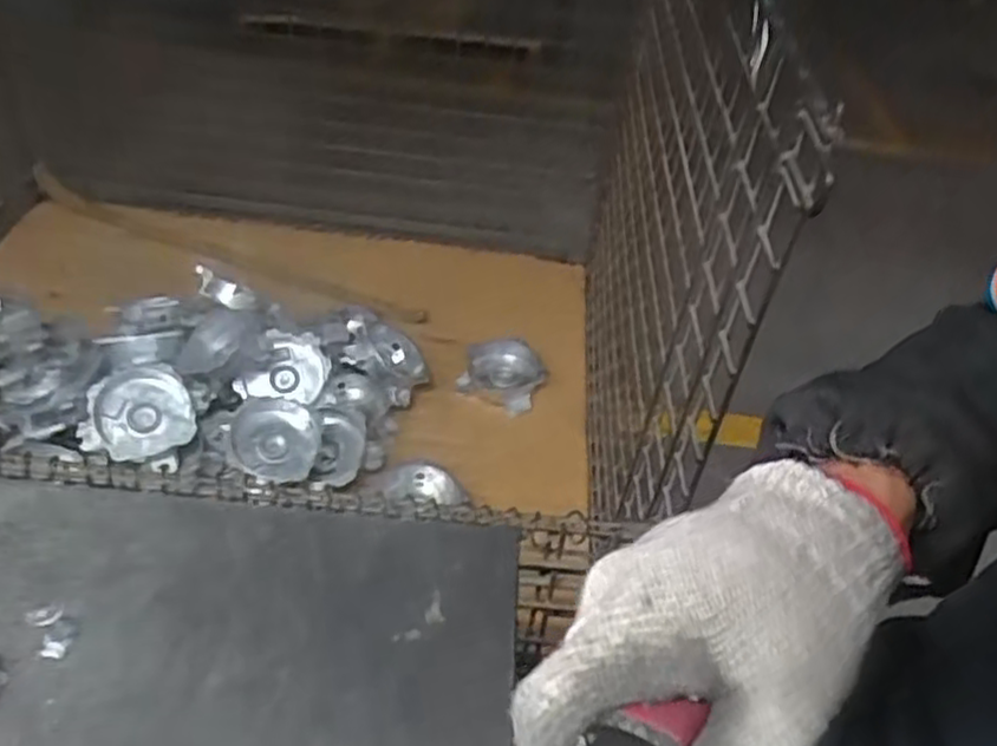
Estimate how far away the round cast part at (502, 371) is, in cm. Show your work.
Edge pixels: (468, 348), (545, 383)
True size ≈ 14.1 cm
Size in pixels = √((545 - 468)² + (383 - 348)²) = 85 px
Focal length ≈ 820 px
Depth = focal length × true size / size in pixels = 820 × 14.1 / 85 = 136.0 cm
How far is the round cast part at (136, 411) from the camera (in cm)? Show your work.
Edge pixels: (76, 432), (197, 432)
True size ≈ 16.5 cm
Size in pixels = 197 - 76 = 121 px
Depth = focal length × true size / size in pixels = 820 × 16.5 / 121 = 111.8 cm
